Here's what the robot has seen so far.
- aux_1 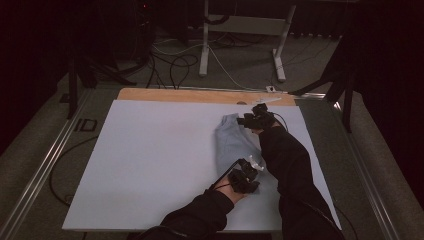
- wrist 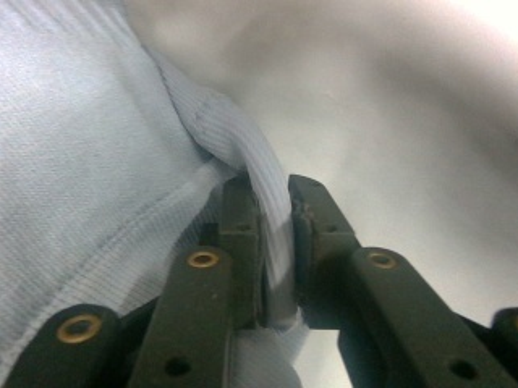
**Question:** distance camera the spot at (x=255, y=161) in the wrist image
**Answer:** Maybe 9.7 cm.

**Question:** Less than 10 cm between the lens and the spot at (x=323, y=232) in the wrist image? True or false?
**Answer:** True

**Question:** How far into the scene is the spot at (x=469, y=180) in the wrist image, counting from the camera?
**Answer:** About 15.1 cm from the camera.

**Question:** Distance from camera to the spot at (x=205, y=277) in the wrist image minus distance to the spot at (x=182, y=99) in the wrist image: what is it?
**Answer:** Close to -5.4 cm.

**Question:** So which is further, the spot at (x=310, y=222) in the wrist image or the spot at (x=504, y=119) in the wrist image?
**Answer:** The spot at (x=504, y=119) in the wrist image, I'd say.

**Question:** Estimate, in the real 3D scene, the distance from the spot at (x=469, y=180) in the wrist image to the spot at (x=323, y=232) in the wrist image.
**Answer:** It comes to 10.1 cm.

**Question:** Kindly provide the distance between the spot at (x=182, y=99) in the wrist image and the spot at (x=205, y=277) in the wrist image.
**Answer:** Approximately 7.5 cm.

